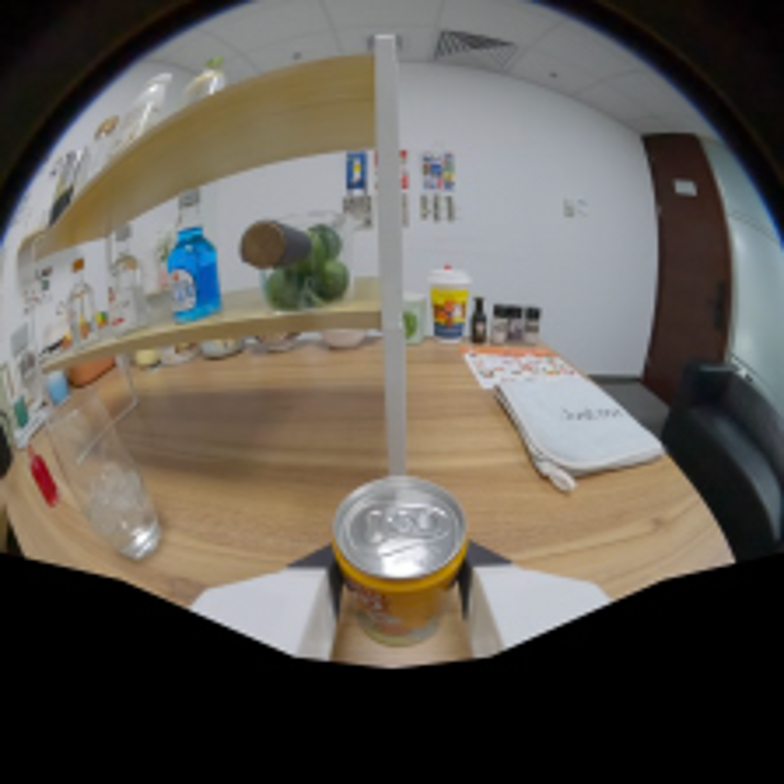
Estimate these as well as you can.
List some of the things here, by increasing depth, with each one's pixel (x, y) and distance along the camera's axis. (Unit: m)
glass jar: [306, 260], 0.144 m
blue liquid bottle: [194, 288], 0.163 m
wooden shelf: [246, 313], 0.175 m
white fabric pouch: [572, 428], 0.293 m
spice jar: [533, 316], 0.584 m
spice jar: [516, 323], 0.592 m
spice jar: [498, 330], 0.600 m

